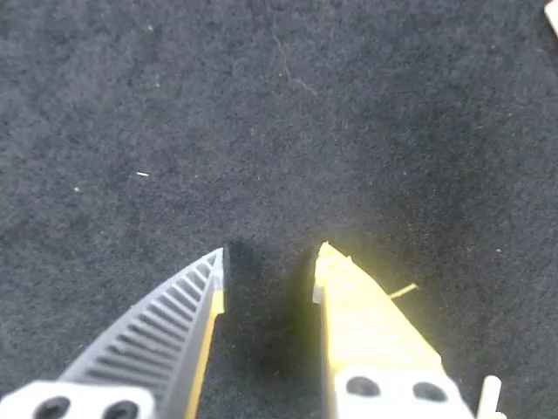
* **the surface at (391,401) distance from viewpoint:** 0.07 metres.
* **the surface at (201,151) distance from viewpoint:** 0.12 metres.
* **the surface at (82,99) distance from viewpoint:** 0.11 metres.
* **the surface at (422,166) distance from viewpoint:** 0.12 metres.
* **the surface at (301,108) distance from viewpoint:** 0.12 metres.
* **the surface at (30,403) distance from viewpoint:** 0.07 metres.
